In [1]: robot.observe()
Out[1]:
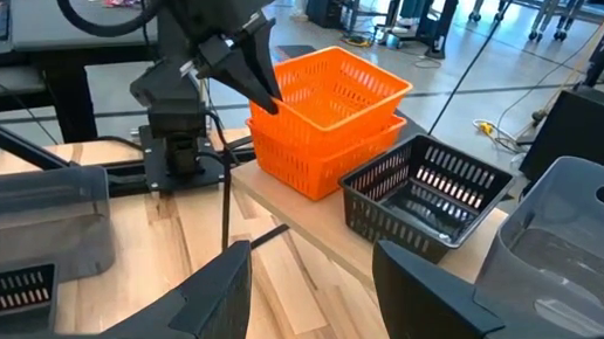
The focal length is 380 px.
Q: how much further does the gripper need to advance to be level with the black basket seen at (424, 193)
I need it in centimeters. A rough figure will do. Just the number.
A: 30
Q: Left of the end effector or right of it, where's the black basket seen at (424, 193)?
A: right
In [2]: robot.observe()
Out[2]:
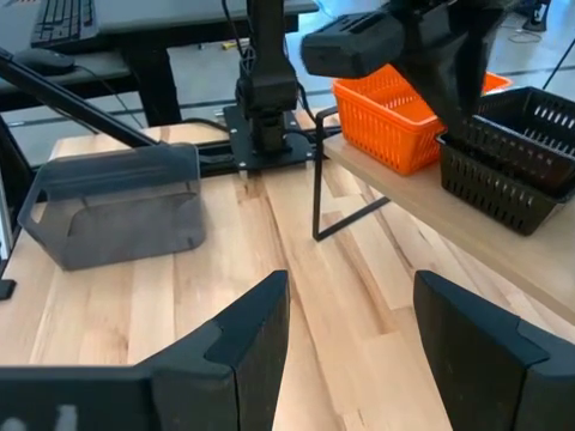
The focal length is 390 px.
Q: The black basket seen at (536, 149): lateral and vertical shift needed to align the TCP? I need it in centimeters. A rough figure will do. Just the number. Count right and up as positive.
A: +14, +1
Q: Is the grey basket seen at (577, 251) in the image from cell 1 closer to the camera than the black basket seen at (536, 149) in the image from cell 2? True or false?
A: False.
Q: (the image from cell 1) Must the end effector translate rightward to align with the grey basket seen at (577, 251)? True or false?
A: True.
